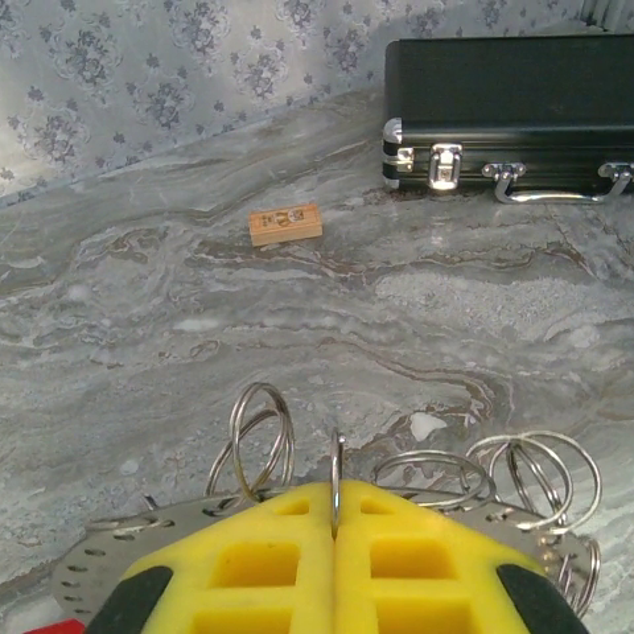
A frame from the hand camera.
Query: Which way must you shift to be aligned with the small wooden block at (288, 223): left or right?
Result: left
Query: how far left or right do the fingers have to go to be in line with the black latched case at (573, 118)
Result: 19.8 cm right
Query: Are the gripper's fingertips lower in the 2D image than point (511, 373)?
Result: yes
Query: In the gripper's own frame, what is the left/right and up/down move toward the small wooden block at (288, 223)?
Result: 3.5 cm left / 4.4 cm down
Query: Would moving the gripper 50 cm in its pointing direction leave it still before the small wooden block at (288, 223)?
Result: no
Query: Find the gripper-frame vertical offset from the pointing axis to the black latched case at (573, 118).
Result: 3.8 cm up
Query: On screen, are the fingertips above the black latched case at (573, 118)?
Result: no
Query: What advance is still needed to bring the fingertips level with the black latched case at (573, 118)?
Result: ~38.1 cm
